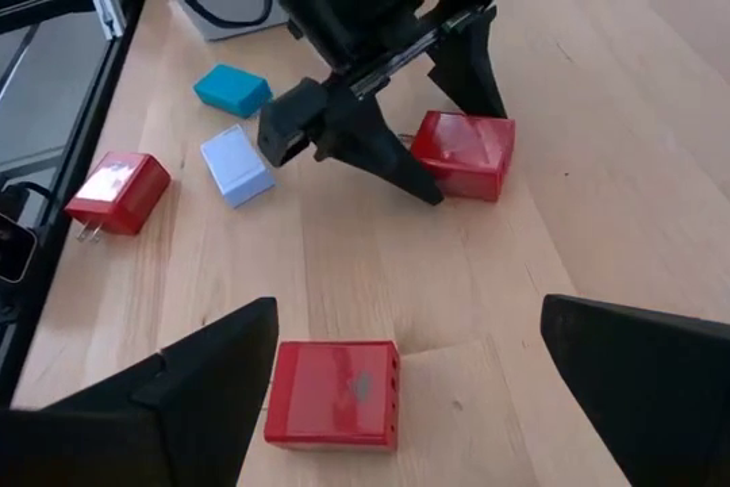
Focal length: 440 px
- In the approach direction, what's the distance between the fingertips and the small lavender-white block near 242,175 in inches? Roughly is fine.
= 8
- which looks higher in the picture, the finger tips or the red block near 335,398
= the finger tips
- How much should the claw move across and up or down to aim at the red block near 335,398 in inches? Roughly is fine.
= left by 1 / down by 3
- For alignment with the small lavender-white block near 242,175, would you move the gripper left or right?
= left
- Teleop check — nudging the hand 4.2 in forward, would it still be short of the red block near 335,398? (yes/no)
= no
